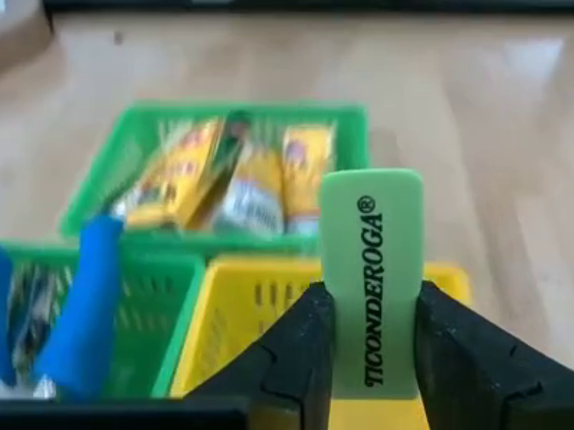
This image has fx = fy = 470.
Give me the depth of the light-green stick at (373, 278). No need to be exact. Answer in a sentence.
The light-green stick at (373, 278) sits 0.09 meters from the camera.

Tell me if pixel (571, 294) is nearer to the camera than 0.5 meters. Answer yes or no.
yes

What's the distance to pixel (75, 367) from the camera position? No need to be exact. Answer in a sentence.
The range from the camera to pixel (75, 367) is 0.17 meters.

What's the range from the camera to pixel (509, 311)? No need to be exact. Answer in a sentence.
The depth of pixel (509, 311) is 0.25 meters.

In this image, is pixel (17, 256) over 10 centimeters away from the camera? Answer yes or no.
yes

